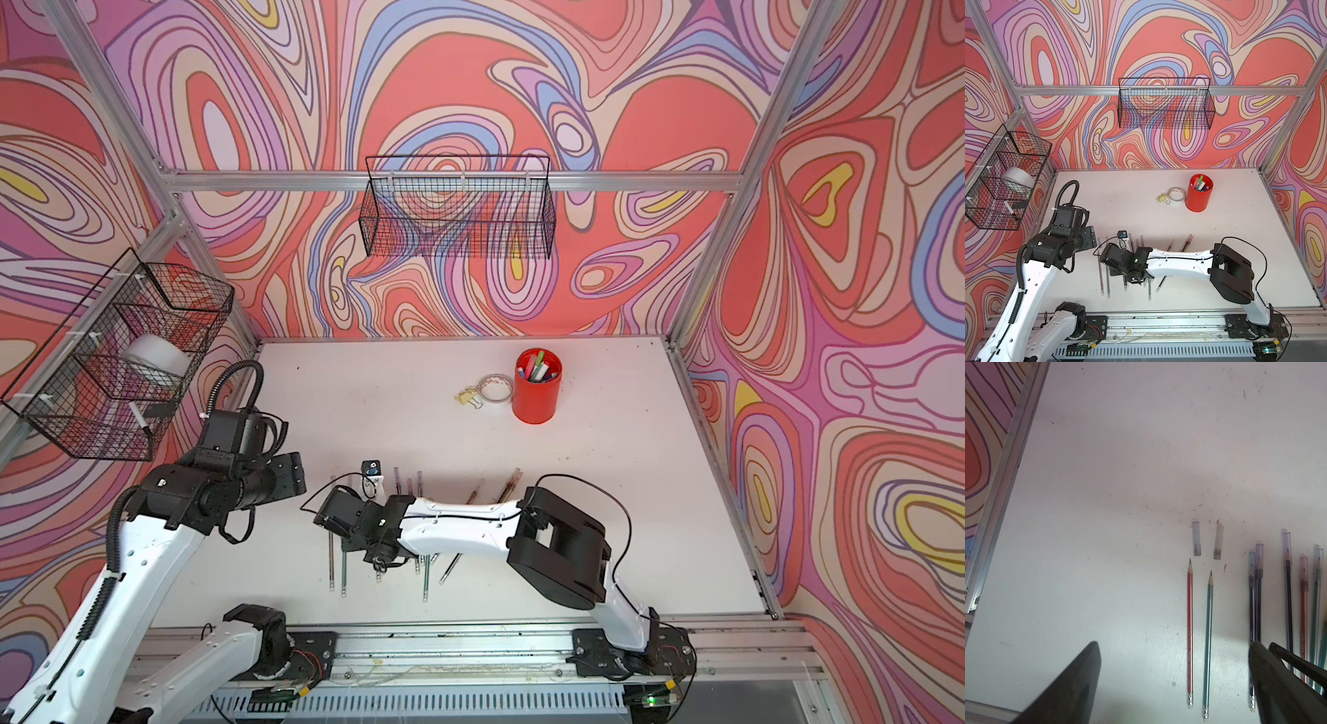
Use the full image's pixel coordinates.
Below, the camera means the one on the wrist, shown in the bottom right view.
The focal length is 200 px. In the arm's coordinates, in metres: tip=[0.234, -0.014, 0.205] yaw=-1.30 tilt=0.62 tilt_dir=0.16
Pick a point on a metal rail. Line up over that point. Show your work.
Metal rail: pixel (986, 537)
Spot straight below the gripper: (1164, 598)
Error right in the picture: about -0.270 m
Error up in the picture: about 0.086 m
Picture right, in the arm's axes = (cos(yaw), sin(yaw)) = (cos(-1.30), sin(-1.30)) = (0.267, -0.964)
Picture up, in the arm's axes = (-sin(yaw), cos(yaw)) = (0.964, 0.267)
Move = error right * picture right + error up * picture up = -0.270 * (0.267, -0.964) + 0.086 * (0.964, 0.267) = (0.011, 0.283) m
Target = tip + move = (0.234, -0.014) + (0.011, 0.283) = (0.245, 0.269) m
Distance to move = sqrt(0.011^2 + 0.283^2) = 0.283 m
Lined up already (within 0.02 m)? 0.283 >= 0.02, so no
